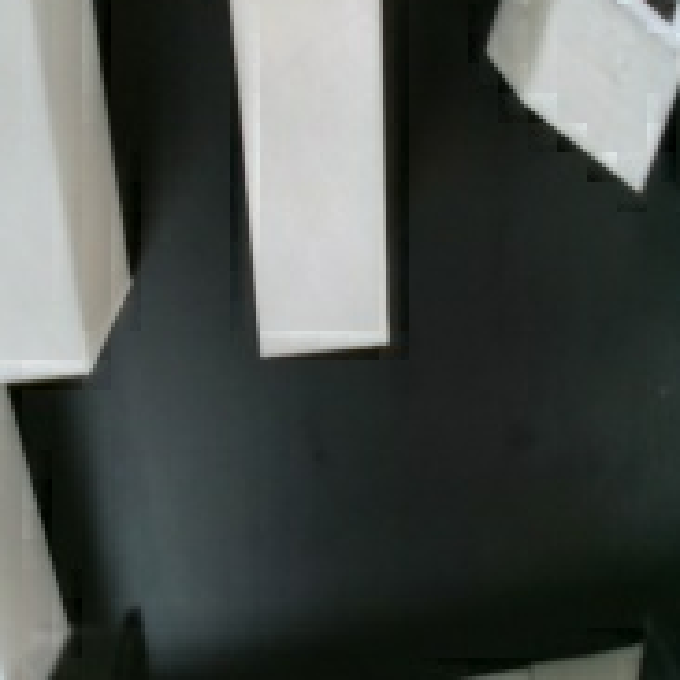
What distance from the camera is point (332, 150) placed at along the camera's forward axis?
12.6 centimetres

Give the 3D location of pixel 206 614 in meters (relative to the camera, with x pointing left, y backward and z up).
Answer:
(0.044, -0.194, -0.051)

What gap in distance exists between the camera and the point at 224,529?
186 mm

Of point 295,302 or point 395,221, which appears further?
point 395,221

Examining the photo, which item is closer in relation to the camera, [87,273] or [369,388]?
[87,273]

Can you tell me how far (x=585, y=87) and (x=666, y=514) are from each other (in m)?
0.10

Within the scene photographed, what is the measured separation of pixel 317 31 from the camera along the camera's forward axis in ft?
0.39

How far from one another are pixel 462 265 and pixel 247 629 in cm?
9.8

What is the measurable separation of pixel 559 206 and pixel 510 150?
0.055 feet

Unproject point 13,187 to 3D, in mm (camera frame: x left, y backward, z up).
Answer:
(69, -127, 18)

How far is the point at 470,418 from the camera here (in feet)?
0.58

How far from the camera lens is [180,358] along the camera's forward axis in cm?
17.2

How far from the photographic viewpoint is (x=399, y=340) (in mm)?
169

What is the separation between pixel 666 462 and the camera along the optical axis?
0.18m

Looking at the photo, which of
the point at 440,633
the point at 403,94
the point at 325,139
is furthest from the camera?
the point at 440,633

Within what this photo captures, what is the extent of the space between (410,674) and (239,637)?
0.06 meters

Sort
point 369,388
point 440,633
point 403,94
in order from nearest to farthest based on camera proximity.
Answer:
point 403,94
point 369,388
point 440,633

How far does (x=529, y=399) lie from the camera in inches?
6.85

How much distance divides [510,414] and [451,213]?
0.04 metres

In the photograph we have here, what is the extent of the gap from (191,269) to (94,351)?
32 mm

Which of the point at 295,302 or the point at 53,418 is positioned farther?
the point at 53,418

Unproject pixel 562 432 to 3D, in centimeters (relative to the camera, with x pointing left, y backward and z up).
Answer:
(-6.8, -17.7, -1.6)

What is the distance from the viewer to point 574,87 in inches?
4.79
